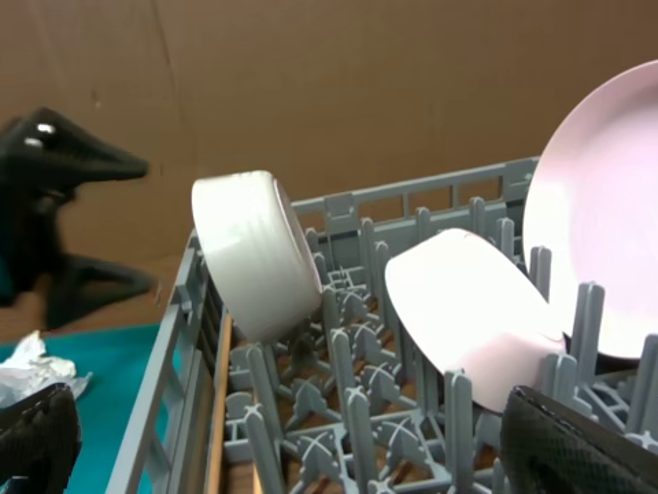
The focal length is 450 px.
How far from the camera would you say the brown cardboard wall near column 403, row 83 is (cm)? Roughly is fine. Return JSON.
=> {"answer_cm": 55}
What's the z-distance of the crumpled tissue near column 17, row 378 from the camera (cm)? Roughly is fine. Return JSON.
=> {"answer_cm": 38}
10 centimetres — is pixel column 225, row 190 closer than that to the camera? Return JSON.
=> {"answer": false}
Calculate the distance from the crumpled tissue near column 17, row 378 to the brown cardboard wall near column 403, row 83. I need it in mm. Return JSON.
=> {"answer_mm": 523}
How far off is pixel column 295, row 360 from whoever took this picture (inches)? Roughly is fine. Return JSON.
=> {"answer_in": 14}
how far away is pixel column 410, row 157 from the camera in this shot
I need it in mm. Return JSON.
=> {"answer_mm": 592}
